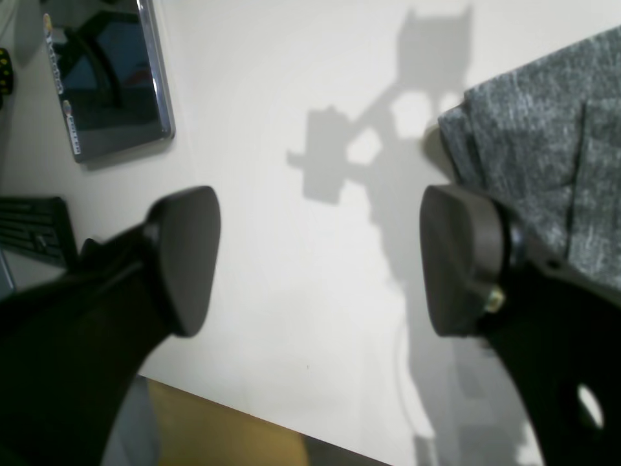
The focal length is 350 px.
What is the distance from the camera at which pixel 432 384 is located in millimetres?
258

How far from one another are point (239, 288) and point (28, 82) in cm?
53.0

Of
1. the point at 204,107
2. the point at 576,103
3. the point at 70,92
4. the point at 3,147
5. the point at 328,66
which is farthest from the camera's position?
the point at 3,147

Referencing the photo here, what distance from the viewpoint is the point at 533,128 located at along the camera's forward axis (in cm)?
17.8

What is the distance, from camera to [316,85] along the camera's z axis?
0.270 m

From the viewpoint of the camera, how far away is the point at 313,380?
1.086 feet

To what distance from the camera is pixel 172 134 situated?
378mm

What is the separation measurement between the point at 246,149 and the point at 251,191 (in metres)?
0.039

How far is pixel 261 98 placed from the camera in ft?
1.002

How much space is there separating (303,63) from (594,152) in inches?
7.99

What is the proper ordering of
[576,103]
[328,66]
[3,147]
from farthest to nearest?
[3,147], [328,66], [576,103]

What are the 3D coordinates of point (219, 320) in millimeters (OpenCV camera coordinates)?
(-101, 98, 399)

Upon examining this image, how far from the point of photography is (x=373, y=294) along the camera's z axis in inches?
10.82

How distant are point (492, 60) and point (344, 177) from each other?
0.122m

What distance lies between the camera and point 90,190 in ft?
1.741

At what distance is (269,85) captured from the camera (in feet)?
0.977

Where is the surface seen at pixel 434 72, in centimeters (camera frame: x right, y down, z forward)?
(7.7, -10.0, 21.5)

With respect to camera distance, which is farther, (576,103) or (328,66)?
(328,66)

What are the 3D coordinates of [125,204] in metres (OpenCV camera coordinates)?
(-0.241, -0.038, 0.474)

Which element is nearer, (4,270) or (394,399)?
(394,399)

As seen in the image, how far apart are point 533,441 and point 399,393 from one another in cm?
9.4

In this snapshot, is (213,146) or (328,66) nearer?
(328,66)

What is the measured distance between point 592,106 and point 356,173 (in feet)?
0.478
